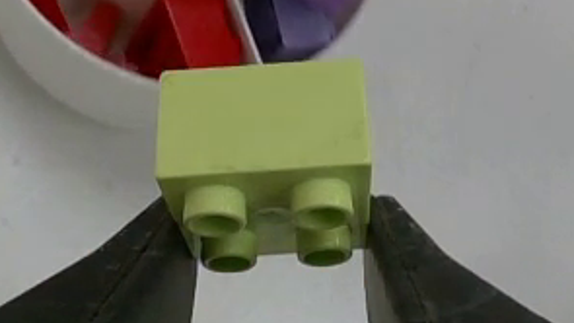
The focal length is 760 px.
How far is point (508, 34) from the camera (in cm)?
43.2
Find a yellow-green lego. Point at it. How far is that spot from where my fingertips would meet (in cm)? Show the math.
Where the fingertips would meet: pixel (277, 210), depth ≈ 14.9 cm
Yellow-green lego: pixel (265, 144), depth ≈ 11.2 cm
Forward = object depth - fingertip depth = 11.2 - 14.9 = -3.7 cm
Right of the fingertips ≈ 0.0 cm
Down from the fingertips ≈ -1.4 cm
Straight-line distance = √(forward² + right² + down²) = √((-3.7)² + 0.0² + (-1.4)²) = 4.0 cm
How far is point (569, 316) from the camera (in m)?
0.40
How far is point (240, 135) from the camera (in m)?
0.11
